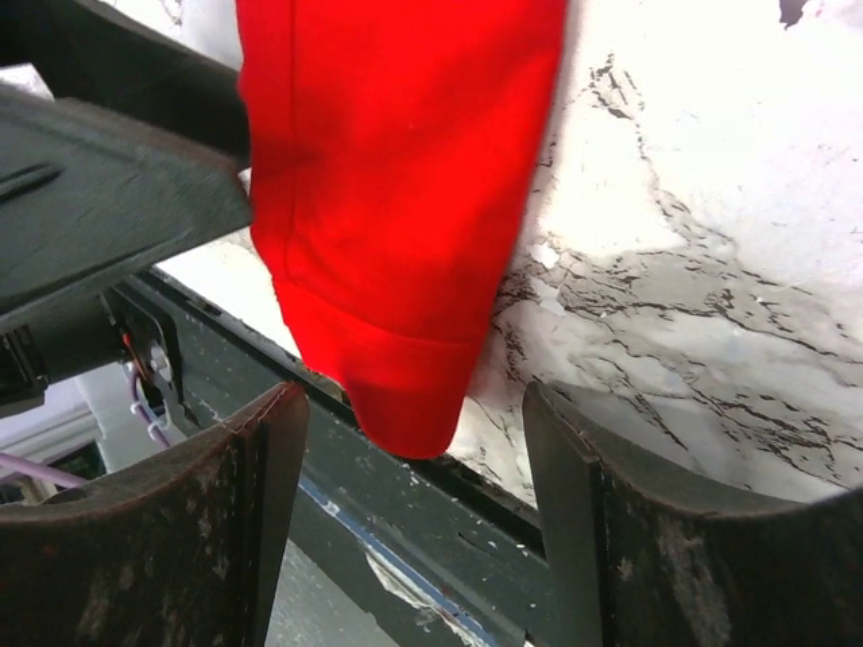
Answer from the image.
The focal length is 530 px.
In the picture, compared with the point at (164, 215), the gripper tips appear lower.
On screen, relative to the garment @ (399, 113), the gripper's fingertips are lower.
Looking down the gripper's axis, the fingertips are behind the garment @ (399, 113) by 0.039 meters.
